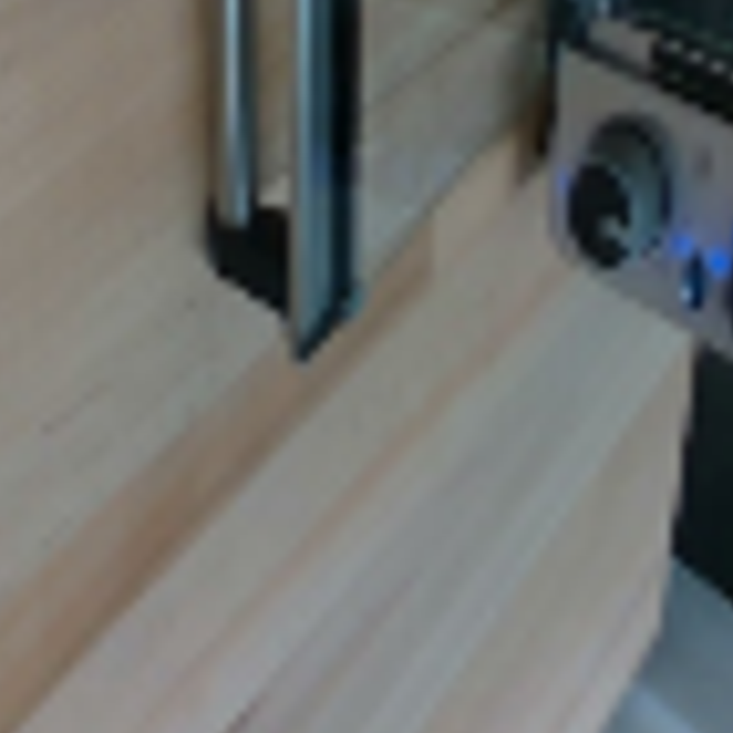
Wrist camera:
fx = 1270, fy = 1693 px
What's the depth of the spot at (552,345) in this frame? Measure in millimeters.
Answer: Looks like 614 millimeters.
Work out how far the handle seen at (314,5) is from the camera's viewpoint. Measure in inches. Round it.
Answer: Close to 13 inches.
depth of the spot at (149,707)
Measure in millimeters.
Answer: Maybe 420 millimeters.
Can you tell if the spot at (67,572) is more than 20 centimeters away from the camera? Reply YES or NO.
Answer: YES.
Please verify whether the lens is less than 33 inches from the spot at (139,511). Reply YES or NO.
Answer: YES.
